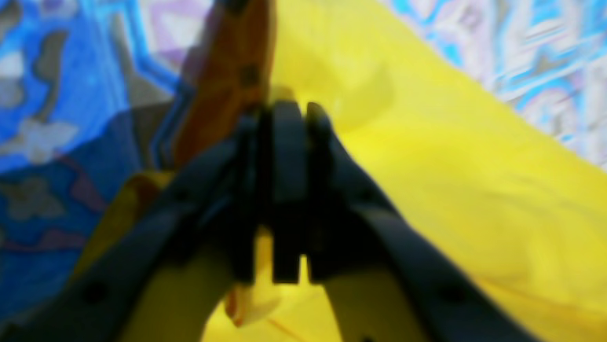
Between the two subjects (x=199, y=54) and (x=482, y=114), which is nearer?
(x=199, y=54)

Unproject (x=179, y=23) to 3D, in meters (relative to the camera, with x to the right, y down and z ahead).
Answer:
(-0.039, -0.046, 0.131)

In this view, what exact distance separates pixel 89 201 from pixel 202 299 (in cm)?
5.8

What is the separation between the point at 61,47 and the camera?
11.5cm

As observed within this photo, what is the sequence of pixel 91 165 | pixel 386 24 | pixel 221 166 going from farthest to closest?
pixel 386 24 > pixel 91 165 > pixel 221 166

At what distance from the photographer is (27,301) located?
120mm

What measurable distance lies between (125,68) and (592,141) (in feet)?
0.903

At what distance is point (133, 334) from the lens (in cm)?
6.1

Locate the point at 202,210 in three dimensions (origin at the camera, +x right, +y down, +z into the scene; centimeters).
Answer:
(-2.0, 0.8, 8.4)

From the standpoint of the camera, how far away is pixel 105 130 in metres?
0.124

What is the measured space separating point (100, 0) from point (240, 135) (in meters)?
0.060

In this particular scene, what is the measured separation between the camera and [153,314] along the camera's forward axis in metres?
0.067

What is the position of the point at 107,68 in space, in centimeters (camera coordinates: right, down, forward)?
(-5.8, -3.0, 12.2)

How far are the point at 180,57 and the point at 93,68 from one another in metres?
0.026

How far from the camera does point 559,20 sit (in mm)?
235

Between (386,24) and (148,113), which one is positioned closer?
(148,113)

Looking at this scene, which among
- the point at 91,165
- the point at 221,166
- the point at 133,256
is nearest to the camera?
the point at 133,256

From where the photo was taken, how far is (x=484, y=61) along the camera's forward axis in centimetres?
20.9

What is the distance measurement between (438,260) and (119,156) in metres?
0.098

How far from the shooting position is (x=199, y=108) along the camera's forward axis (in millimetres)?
136

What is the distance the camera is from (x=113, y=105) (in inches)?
4.90

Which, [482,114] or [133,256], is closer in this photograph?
[133,256]

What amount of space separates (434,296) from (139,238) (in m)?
0.050
